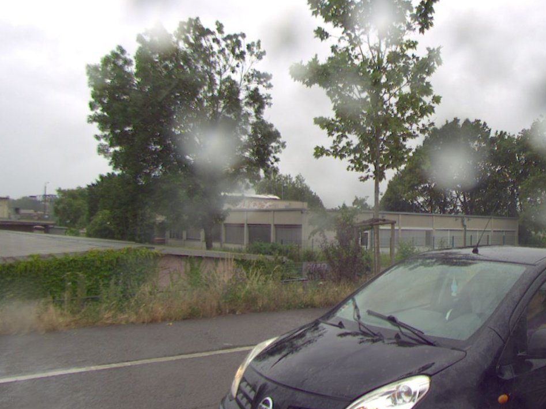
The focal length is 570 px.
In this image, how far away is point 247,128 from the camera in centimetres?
3870

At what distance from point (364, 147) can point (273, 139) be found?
26577mm

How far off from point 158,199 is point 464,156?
46710 millimetres

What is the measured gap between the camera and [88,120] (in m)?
35.0

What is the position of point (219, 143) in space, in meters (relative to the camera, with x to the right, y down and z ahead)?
(-3.14, -3.57, 36.31)

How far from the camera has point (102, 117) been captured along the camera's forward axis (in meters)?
32.9

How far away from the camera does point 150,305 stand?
8411 mm

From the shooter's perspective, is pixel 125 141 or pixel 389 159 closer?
pixel 389 159

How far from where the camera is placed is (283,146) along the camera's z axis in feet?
124

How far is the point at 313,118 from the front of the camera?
1375 cm

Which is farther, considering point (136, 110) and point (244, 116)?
point (244, 116)

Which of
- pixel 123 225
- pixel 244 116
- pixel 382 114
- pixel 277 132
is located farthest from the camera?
pixel 123 225

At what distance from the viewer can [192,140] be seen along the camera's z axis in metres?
35.5

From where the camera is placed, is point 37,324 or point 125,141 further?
point 125,141

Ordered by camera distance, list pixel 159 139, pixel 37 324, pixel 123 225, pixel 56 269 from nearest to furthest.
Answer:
pixel 37 324
pixel 56 269
pixel 159 139
pixel 123 225

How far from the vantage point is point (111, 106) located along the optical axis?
32.8 m

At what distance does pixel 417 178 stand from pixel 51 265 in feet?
201

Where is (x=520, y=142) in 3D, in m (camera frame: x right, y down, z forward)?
(30.00, -7.40, 66.43)

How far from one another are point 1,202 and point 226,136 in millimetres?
34204

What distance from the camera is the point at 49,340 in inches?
277

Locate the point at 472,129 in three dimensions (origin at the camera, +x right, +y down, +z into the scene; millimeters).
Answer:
(25770, -9495, 71690)

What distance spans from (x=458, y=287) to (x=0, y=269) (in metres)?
17.2

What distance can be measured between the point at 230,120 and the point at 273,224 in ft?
53.5
